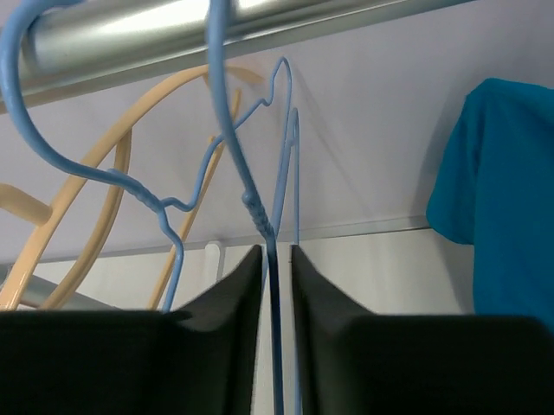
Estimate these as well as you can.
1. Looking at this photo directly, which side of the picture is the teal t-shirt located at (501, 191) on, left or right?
right
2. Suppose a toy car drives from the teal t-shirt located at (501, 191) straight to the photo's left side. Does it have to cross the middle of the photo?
yes
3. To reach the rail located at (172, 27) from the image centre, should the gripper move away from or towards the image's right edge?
away from
